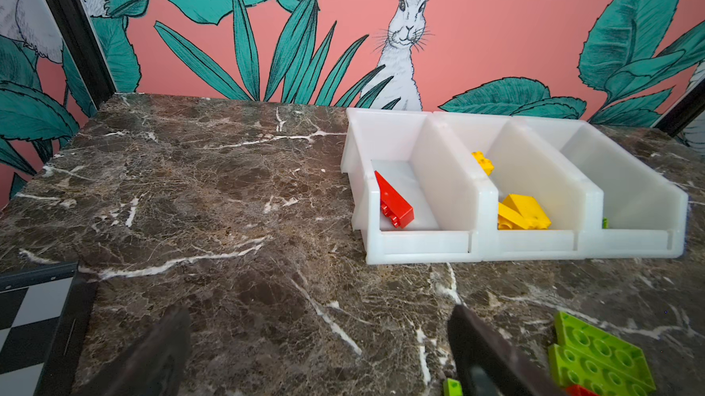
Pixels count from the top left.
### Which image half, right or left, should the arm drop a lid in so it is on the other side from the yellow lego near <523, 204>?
left

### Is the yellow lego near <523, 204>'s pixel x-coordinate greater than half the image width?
yes

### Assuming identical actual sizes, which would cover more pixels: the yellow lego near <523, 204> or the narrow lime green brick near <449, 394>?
the narrow lime green brick

